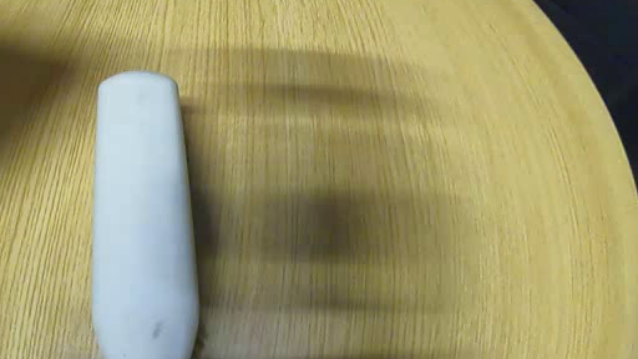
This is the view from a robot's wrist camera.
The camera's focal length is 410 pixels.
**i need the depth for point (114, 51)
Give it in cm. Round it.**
20 cm

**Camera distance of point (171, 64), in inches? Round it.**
8 in

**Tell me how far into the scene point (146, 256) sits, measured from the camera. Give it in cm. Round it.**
10 cm

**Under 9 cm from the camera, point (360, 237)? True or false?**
False

